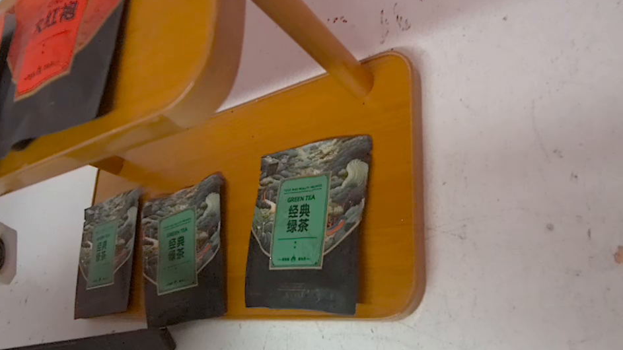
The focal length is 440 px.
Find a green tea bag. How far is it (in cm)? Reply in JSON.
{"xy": [312, 187], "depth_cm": 24.8}
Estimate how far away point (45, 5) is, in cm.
17.0
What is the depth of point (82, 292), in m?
0.358
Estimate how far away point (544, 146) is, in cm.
19.7
